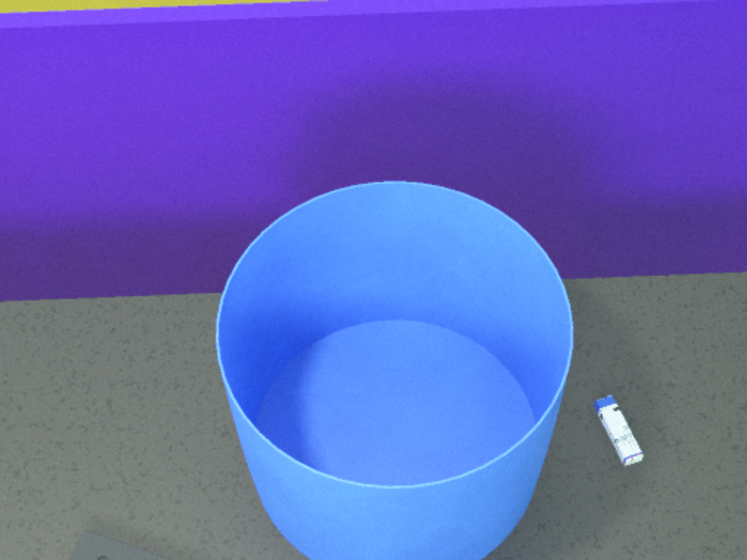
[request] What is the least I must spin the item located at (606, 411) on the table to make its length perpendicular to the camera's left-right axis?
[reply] 18°
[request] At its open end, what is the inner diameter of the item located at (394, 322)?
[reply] 256 mm
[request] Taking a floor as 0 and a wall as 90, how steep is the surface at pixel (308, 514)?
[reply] 89°
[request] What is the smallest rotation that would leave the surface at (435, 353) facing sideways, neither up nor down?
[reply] 90°
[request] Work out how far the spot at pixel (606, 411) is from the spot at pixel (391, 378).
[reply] 190 mm
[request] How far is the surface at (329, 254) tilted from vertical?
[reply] 1°
